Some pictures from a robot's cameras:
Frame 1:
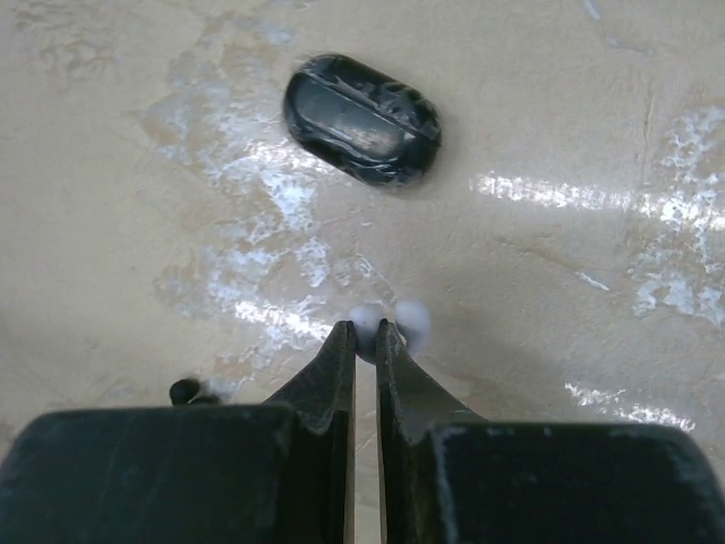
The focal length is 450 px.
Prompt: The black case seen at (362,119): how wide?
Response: around 3.8 cm

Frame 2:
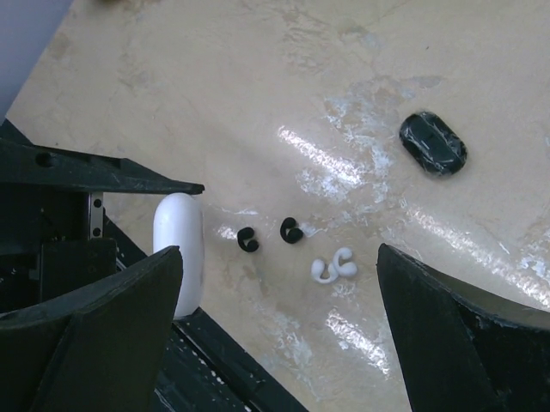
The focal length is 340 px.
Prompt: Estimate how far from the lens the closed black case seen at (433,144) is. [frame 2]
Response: around 29.5 cm

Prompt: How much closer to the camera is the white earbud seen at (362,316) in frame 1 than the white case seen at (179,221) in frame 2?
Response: 3.3 cm

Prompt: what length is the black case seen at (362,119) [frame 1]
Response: around 6.4 cm

